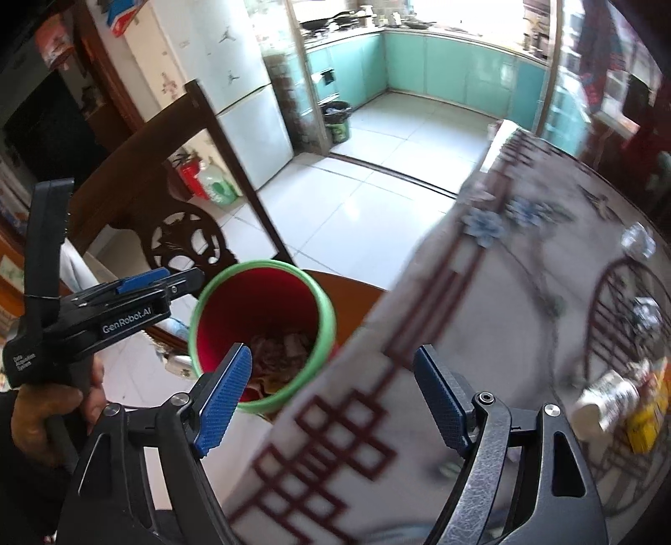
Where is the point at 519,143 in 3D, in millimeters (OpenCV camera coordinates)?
(387, -272, 371)

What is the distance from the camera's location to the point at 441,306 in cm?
25.0

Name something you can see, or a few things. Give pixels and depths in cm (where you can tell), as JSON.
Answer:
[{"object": "round table", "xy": [482, 336], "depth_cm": 22.5}, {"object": "yellow packet", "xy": [648, 415]}, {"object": "small white bottle", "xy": [608, 398]}]

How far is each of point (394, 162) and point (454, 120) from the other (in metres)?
0.901

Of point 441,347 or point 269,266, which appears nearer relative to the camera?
point 441,347

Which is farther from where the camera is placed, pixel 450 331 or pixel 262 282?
pixel 262 282

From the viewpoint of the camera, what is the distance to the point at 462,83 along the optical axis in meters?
1.623

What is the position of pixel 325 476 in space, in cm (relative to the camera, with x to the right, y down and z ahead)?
(-0.5, 18.5, 18.5)

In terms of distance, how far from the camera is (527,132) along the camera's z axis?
38.9cm

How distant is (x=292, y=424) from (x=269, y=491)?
7.9 centimetres

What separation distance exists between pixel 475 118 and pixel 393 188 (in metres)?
1.361

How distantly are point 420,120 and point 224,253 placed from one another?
2.023 m

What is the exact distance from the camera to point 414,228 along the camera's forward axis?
1218mm

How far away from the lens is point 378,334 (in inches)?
9.89

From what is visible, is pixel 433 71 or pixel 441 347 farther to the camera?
pixel 433 71

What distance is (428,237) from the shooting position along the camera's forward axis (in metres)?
0.321

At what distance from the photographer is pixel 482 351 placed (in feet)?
0.714

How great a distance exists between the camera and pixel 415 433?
0.193 meters
